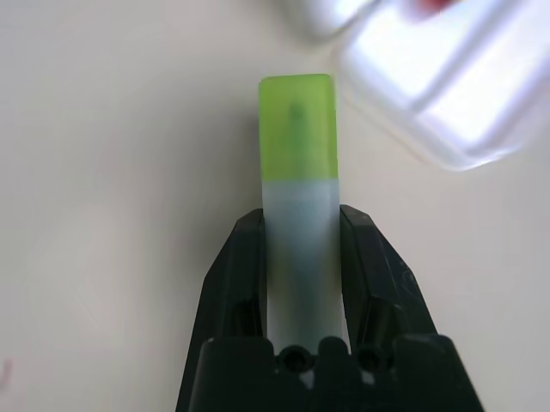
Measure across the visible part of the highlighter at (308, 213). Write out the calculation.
Physical size ≈ 2.4 cm
Opposite edges: (264, 215), (339, 212)
Size in pixels = √((339 - 264)² + (215 - 212)²) = 75 px
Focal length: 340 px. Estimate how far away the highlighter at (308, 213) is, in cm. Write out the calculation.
Distance from the camera = focal length · physical size / size in pixels = 340 · 2.4 / 75 = 10.9 cm
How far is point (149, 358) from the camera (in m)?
0.15
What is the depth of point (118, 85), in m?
0.16
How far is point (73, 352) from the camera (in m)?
0.15
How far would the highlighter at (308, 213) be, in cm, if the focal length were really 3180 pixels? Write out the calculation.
Distance from the camera = focal length · physical size / size in pixels = 3180 · 2.4 / 75 = 101.8 cm
